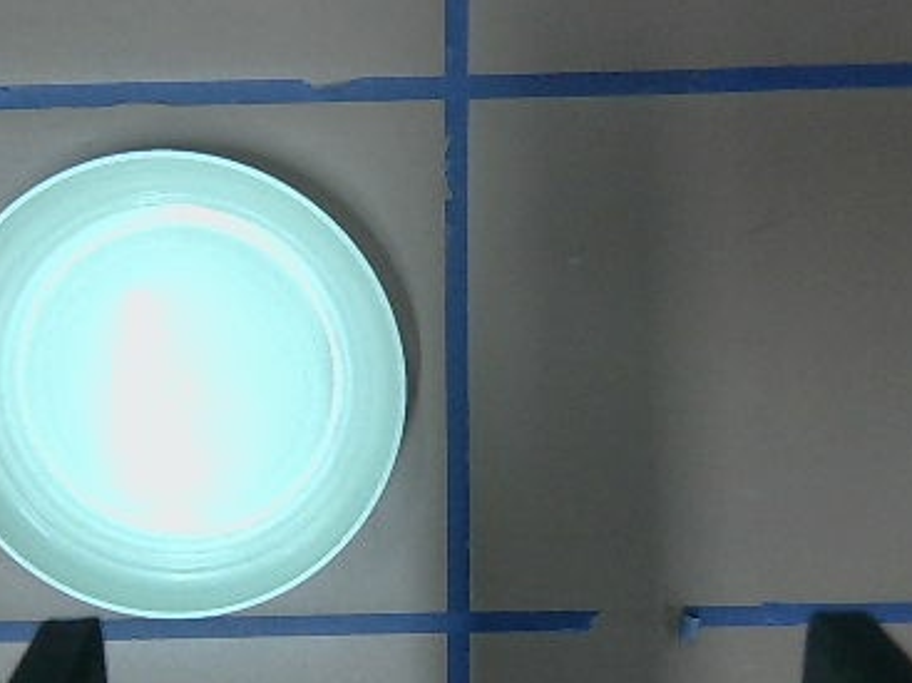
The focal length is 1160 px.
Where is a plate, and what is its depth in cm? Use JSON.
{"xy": [170, 363], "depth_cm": 49.7}
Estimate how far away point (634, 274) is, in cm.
49.6
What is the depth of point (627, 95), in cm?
48.3
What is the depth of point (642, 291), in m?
0.498
